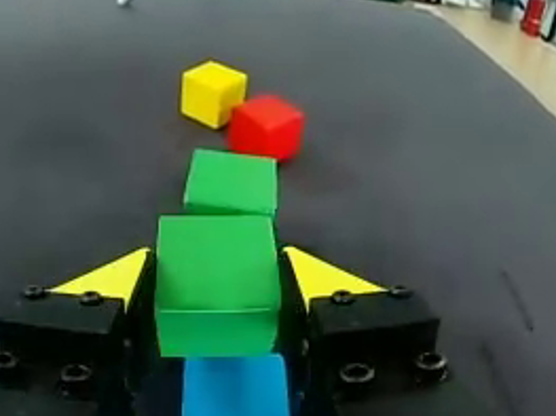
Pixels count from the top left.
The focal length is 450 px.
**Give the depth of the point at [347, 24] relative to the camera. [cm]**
49.5 cm.

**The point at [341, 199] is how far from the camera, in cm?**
24.6 cm.

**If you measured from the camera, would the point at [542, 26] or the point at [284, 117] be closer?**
The point at [284, 117].

